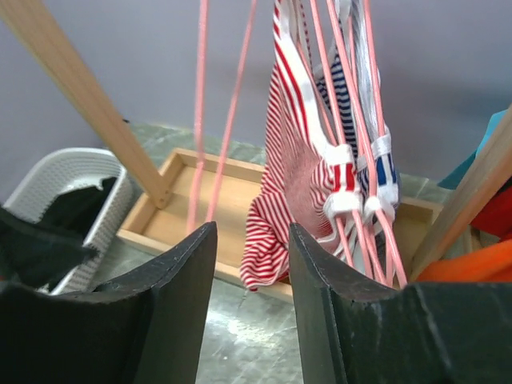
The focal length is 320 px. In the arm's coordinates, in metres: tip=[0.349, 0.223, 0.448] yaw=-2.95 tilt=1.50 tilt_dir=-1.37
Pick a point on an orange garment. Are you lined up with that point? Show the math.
Orange garment: pixel (488, 264)
Going straight down, the gripper lands at: (304, 360)
Gap right in the image ≈ 0.161 m
Gap up in the image ≈ 0.024 m
Image right, in the arm's axes = (cos(yaw), sin(yaw)) = (cos(-2.95), sin(-2.95)) = (-0.982, -0.190)
Image up, in the arm's axes = (-sin(yaw), cos(yaw)) = (0.190, -0.982)
Move = gap right · image right + gap up · image up = 0.161 · (-0.982, -0.190) + 0.024 · (0.190, -0.982) = (-0.154, -0.054) m
New position = tip + move = (0.349, 0.223) + (-0.154, -0.054) = (0.195, 0.169) m
Distance to move = √((-0.154)² + (-0.054)²) = 0.163 m
Lined up (within 0.02 m)? 0.163 ≥ 0.02, so no
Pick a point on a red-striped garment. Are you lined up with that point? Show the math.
Red-striped garment: pixel (330, 187)
Going straight down, the gripper lands at: (304, 360)
Gap right in the image ≈ 0.043 m
Gap up in the image ≈ 0.055 m
Image right, in the arm's axes = (cos(yaw), sin(yaw)) = (cos(-2.95), sin(-2.95)) = (-0.982, -0.190)
Image up, in the arm's axes = (-sin(yaw), cos(yaw)) = (0.190, -0.982)
Move = gap right · image right + gap up · image up = 0.043 · (-0.982, -0.190) + 0.055 · (0.190, -0.982) = (-0.032, -0.062) m
New position = tip + move = (0.349, 0.223) + (-0.032, -0.062) = (0.317, 0.161) m
Distance to move = √((-0.032)² + (-0.062)²) = 0.070 m
Lined up (within 0.02 m)? 0.070 ≥ 0.02, so no
